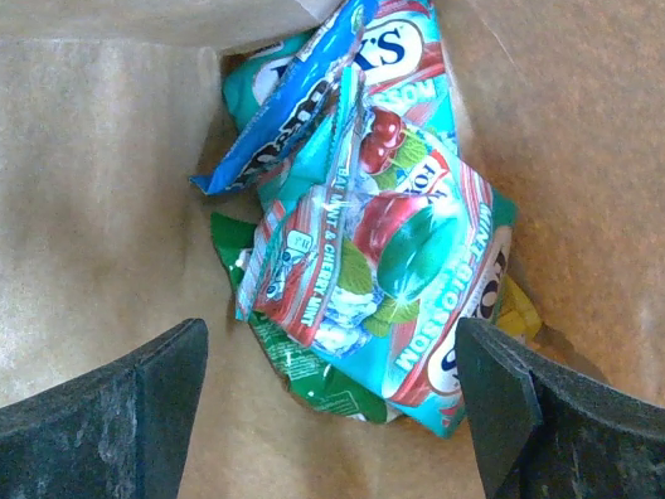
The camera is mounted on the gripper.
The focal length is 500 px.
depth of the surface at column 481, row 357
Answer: About 0.120 metres
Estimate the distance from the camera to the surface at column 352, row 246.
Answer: About 0.236 metres
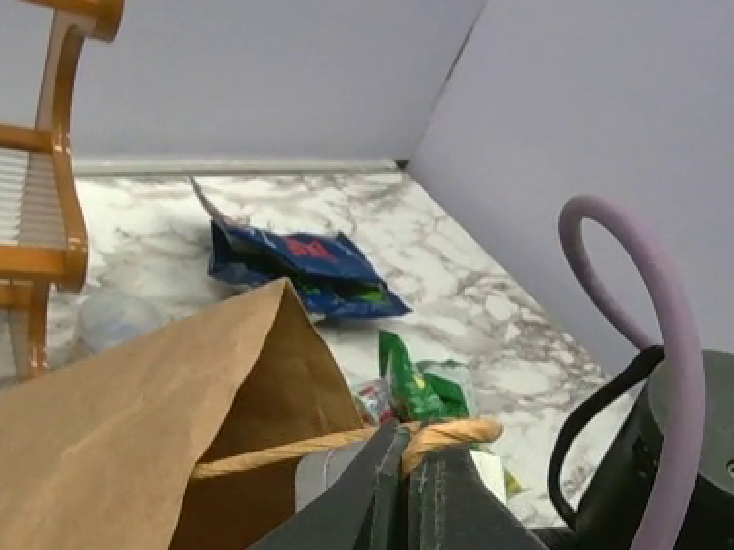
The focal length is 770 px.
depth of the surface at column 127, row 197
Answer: About 0.795 metres
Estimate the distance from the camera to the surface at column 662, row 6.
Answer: About 0.846 metres
